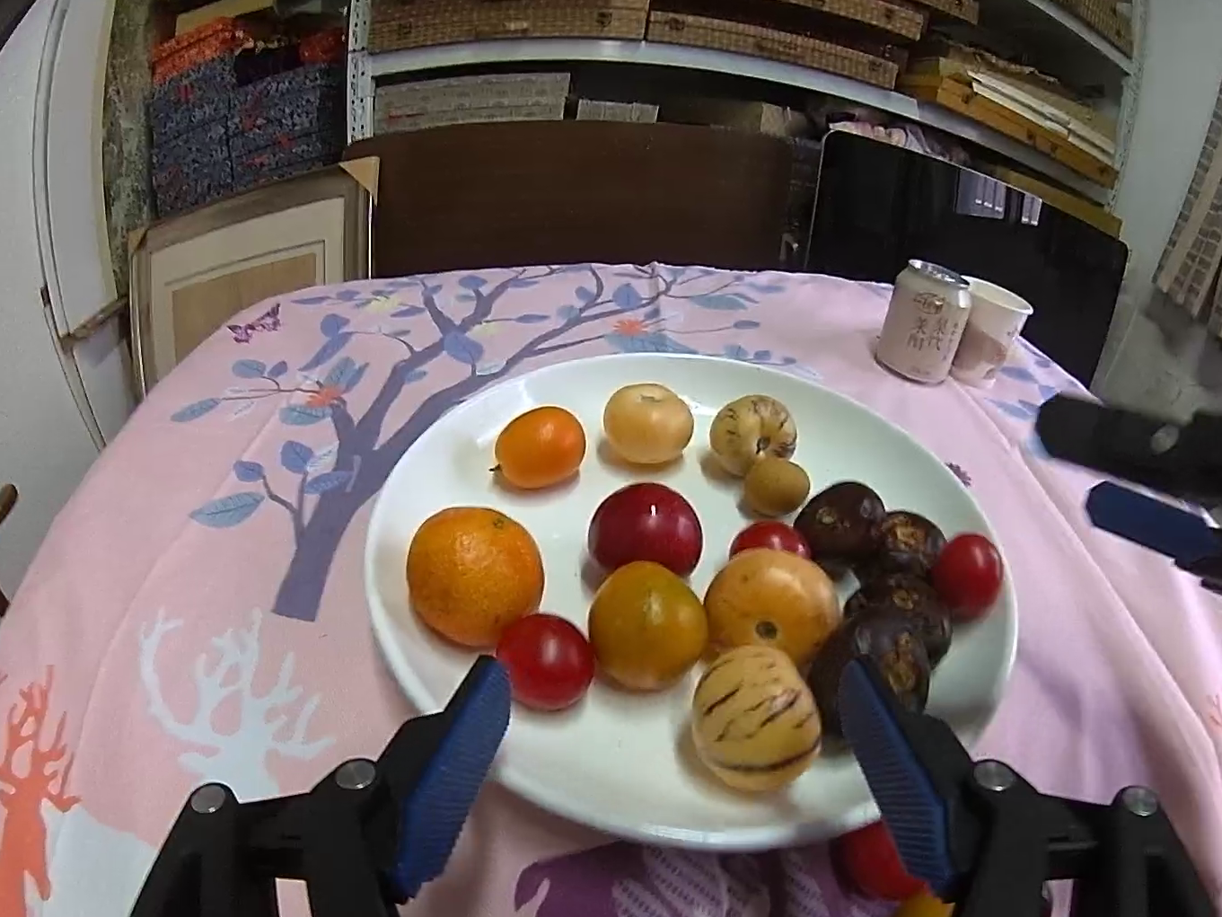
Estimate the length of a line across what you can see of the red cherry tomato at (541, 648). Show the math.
Real size ≈ 3.0 cm
Opposite edges: (527, 617), (569, 706)
Size in the image = √((569 - 527)² + (706 - 617)²) = 98 px
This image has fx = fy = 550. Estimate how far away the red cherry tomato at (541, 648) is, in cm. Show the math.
Distance from the camera = focal length · real size / size in the image = 550 · 3.0 / 98 = 16.8 cm
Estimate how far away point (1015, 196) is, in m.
0.919
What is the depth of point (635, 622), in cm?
16.1
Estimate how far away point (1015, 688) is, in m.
0.199
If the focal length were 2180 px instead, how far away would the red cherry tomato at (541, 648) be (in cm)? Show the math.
Distance from the camera = focal length · real size / size in the image = 2180 · 3.0 / 98 = 66.7 cm
